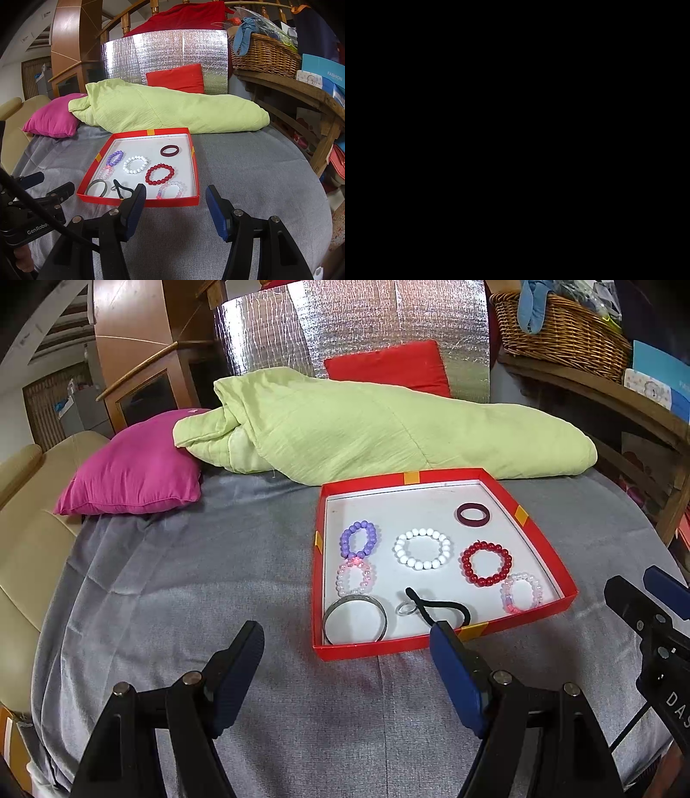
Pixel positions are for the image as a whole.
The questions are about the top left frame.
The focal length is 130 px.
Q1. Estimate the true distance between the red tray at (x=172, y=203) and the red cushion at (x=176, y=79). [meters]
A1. 0.871 m.

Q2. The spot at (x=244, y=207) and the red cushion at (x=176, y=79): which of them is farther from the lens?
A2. The red cushion at (x=176, y=79).

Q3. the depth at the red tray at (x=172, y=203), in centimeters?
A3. 22.5 cm.

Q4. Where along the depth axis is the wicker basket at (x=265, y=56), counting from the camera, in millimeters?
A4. 409 mm.

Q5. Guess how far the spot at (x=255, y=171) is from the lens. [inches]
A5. 11.3 in.

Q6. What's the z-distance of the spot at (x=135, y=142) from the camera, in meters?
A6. 0.429 m.

